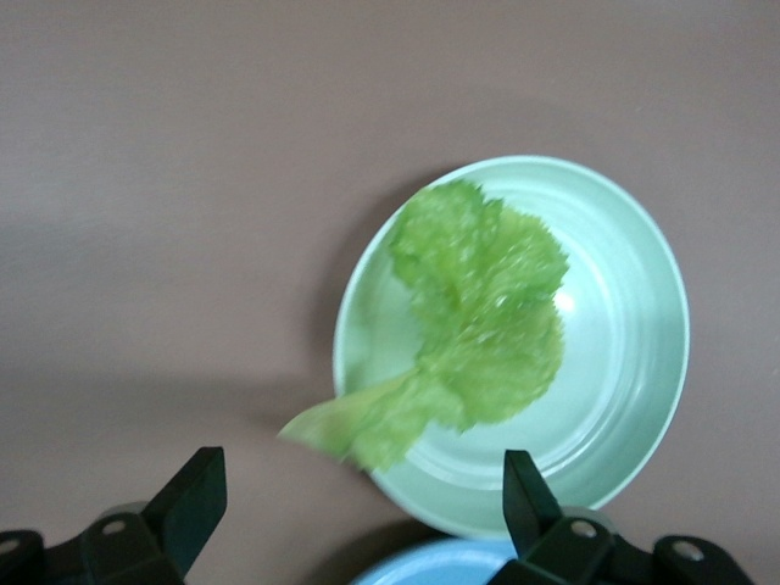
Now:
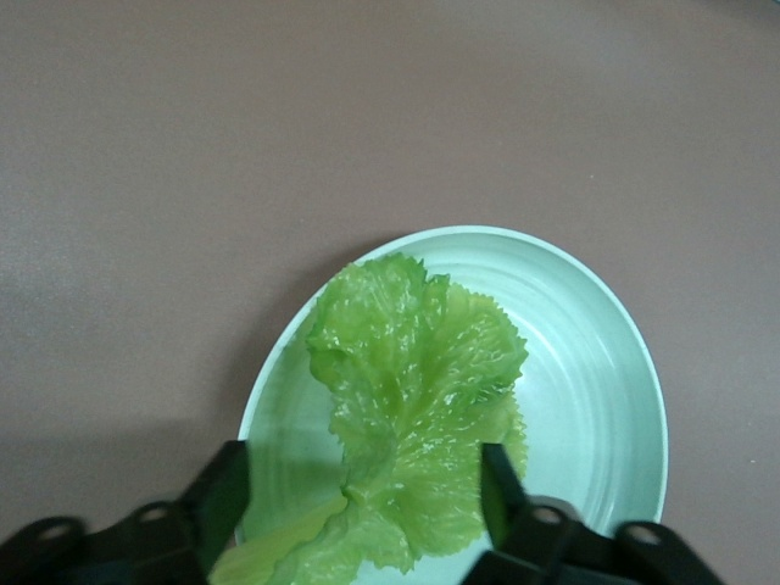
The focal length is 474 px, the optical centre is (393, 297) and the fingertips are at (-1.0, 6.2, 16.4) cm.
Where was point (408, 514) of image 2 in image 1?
[465, 389]
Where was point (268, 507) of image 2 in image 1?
[360, 373]
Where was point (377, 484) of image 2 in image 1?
[442, 362]
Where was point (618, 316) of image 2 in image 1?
[652, 237]
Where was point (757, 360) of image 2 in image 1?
out of view
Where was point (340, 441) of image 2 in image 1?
[415, 322]
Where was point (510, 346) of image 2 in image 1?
[553, 259]
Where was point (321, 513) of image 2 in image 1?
[401, 376]
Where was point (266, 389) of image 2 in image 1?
[357, 286]
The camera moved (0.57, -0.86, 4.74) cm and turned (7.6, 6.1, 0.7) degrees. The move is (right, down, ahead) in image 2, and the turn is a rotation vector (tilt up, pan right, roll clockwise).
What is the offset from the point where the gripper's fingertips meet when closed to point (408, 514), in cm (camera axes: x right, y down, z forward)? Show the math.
Same point in image 1: (465, 389)
Lens distortion: small
With the camera's turn undone = (465, 389) rotated by (-7.6, -6.1, -0.7) degrees = (417, 454)
Disparity in y = 454 − 514 = -60 px
Pixels from centre = 454 − 297 = 157 px
Depth = (focal length × move down − pixels from centre × move ahead) / disparity = (474 × (-0.86) − 157 × 4.74) / (-60) = (-407.64 − 744.18) / (-60) = -1151.82 / (-60) = 19.2 cm
Right of the camera = (x − centre x) × depth / focal length = (408 − 393) × 19.2 / 474 = 0.6 cm
Down from the camera = (y − centre y) × depth / focal length = (514 − 297) × 19.2 / 474 = 8.8 cm
From the fingertips = (right, down, depth) − fingertips = (0.6, 8.8, 19.2) − (-1.0, 6.2, 16.4) = (1.6, 2.6, 2.8) cm
If I closed now, would that point be between the fingertips? no
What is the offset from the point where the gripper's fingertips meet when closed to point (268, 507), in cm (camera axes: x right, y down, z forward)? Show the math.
Same point in image 1: (360, 373)
Lens distortion: small
With the camera's turn undone = (360, 373) rotated by (-7.6, -6.1, -0.7) degrees = (308, 442)
Disparity in y = 442 − 507 = -65 px
Pixels from centre = 442 − 297 = 145 px
Depth = (focal length × move down − pixels from centre × move ahead) / disparity = (474 × (-0.86) − 145 × 4.74) / (-65) = (-407.64 − 687.3) / (-65) = -1094.94 / (-65) = 16.8 cm
Right of the camera = (x − centre x) × depth / focal length = (268 − 393) × 16.8 / 474 = -4.4 cm
Down from the camera = (y − centre y) × depth / focal length = (507 − 297) × 16.8 / 474 = 7.4 cm
From the fingertips = (right, down, depth) − fingertips = (-4.4, 7.4, 16.8) − (-1.0, 6.2, 16.4) = (-3.4, 1.2, 0.4) cm
If I closed now, would that point be between the fingertips? maybe
